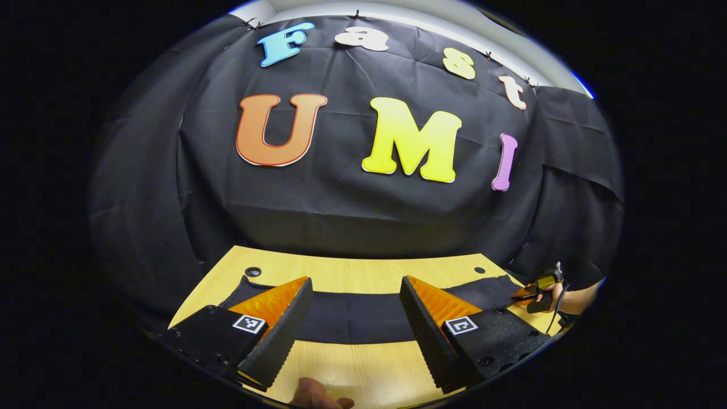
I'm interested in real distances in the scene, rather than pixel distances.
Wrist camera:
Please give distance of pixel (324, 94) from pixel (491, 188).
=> 778 mm
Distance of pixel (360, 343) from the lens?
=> 284 mm
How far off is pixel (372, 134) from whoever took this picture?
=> 531 mm
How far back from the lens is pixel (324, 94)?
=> 471 mm
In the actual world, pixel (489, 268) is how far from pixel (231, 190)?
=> 1084 mm
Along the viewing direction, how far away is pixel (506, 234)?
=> 752 mm
